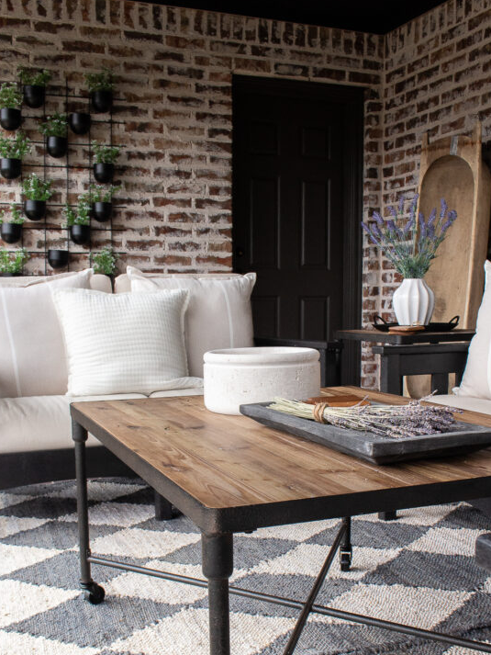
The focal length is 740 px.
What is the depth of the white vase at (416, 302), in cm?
313.9
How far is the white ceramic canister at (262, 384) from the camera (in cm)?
162.3
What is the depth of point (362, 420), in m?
1.268
